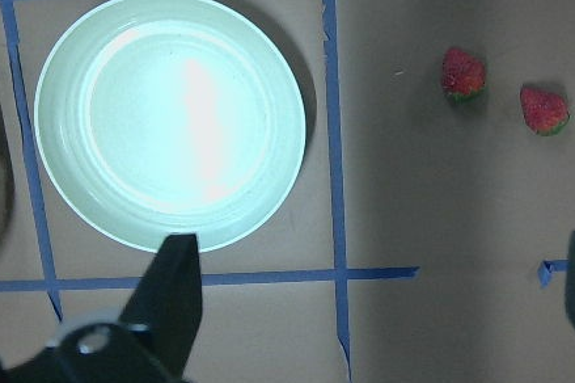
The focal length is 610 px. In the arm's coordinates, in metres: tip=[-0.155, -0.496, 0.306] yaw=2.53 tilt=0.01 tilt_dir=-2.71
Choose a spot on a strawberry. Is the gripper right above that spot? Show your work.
Strawberry: pixel (463, 71)
Spot straight below the gripper: (360, 73)
Offset right in the picture ≈ 0.071 m
Offset up in the picture ≈ 0.005 m
Picture right, in the arm's axes = (cos(yaw), sin(yaw)) = (cos(2.53), sin(2.53)) = (-0.819, 0.574)
Picture up, in the arm's axes = (-sin(yaw), cos(yaw)) = (-0.574, -0.819)
Move = offset right * picture right + offset up * picture up = 0.071 * (-0.819, 0.574) + 0.005 * (-0.574, -0.819) = (-0.061, 0.037) m
New position = tip + move = (-0.155, -0.496) + (-0.061, 0.037) = (-0.216, -0.459) m
Length of the move = sqrt((-0.061)^2 + 0.037^2) = 0.071 m
Lined up (within 0.02 m)? 0.071 >= 0.02, so no
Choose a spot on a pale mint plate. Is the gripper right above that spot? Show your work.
Pale mint plate: pixel (168, 121)
Spot straight below the gripper: (360, 73)
Offset right in the picture ≈ -0.145 m
Offset up in the picture ≈ -0.033 m
Picture right, in the arm's axes = (cos(yaw), sin(yaw)) = (cos(2.53), sin(2.53)) = (-0.819, 0.574)
Picture up, in the arm's axes = (-sin(yaw), cos(yaw)) = (-0.574, -0.819)
Move = offset right * picture right + offset up * picture up = -0.145 * (-0.819, 0.574) + (-0.033) * (-0.574, -0.819) = (0.138, -0.056) m
New position = tip + move = (-0.155, -0.496) + (0.138, -0.056) = (-0.017, -0.552) m
Length of the move = sqrt(0.138^2 + (-0.056)^2) = 0.149 m
Lined up (within 0.02 m)? 0.149 >= 0.02, so no
